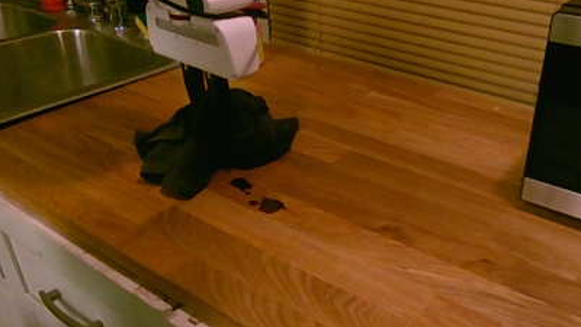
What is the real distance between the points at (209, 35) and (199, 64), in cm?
5.1
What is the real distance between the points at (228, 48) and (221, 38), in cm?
1.4
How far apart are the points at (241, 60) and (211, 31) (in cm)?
5.3
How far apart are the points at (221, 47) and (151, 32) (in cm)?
16.5
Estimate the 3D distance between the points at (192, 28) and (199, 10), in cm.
6.3
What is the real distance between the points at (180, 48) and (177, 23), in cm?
3.1
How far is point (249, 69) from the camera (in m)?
0.67
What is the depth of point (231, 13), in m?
0.65
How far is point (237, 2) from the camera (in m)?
0.65
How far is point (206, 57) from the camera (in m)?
0.69
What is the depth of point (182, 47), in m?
0.73
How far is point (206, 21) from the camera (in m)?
0.65
